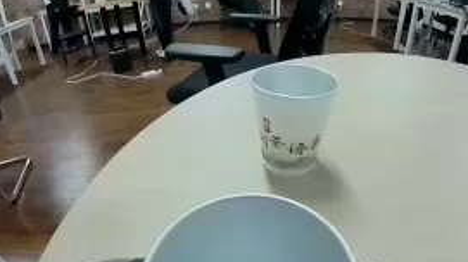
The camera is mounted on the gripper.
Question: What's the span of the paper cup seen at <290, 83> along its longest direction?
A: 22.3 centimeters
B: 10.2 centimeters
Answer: B

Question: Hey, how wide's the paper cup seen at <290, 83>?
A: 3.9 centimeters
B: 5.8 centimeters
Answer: B

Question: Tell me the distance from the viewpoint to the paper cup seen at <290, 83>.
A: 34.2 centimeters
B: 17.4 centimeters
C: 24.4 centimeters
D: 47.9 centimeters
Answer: C

